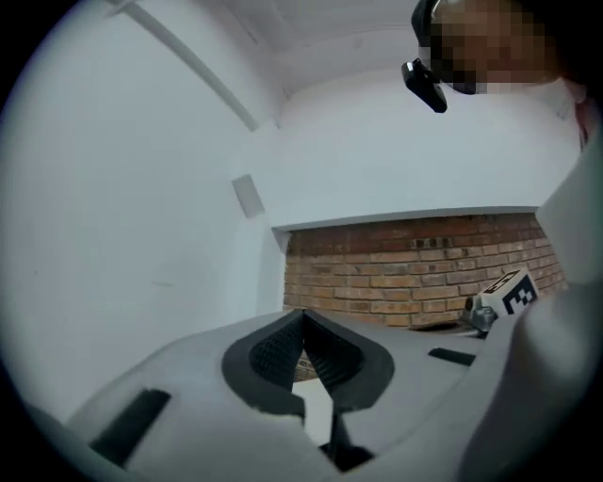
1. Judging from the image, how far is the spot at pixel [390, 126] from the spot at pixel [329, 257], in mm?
887
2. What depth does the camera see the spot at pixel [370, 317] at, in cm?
57.9
